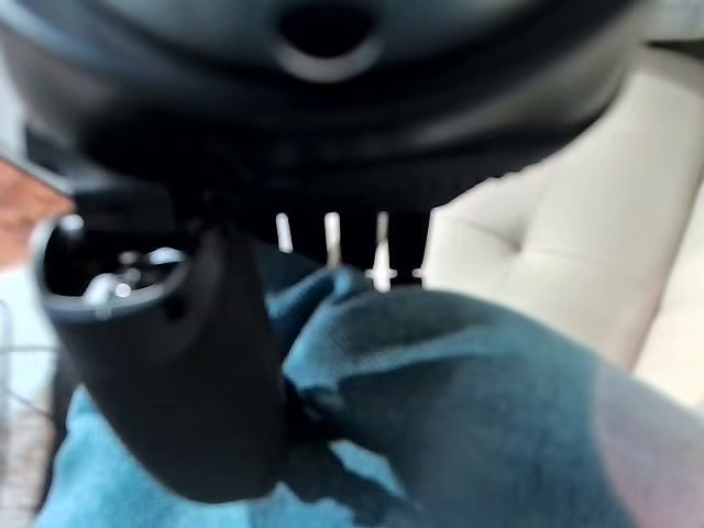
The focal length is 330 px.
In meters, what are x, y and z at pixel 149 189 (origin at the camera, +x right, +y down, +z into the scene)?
(-0.038, -0.016, 0.062)

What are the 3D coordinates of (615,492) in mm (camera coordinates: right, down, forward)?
(73, 60, 90)

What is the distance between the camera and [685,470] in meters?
0.10

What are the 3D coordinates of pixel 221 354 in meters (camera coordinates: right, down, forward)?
(-0.027, 0.017, 0.070)

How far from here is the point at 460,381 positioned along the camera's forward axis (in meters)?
0.09

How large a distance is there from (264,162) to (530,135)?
49 millimetres

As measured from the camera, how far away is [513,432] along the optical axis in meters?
0.09

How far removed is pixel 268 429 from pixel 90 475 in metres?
0.10

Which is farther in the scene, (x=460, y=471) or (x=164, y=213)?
(x=460, y=471)

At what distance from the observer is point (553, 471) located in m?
0.09

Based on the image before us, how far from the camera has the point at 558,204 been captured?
0.46 meters

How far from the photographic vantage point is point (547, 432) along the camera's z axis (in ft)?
0.30

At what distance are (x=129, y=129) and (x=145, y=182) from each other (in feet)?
0.04

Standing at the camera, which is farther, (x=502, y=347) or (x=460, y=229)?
(x=460, y=229)

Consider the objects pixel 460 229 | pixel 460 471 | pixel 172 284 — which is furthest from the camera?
pixel 460 229

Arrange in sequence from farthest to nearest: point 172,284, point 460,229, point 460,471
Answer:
point 460,229 > point 460,471 > point 172,284

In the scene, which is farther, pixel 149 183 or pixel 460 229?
pixel 460 229

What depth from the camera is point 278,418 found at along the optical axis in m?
0.09

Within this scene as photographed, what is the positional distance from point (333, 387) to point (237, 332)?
37 mm

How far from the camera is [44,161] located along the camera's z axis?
5.9cm

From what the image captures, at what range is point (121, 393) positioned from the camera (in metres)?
0.07

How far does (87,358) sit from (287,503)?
6.9 centimetres

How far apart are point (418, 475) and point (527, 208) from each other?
477mm
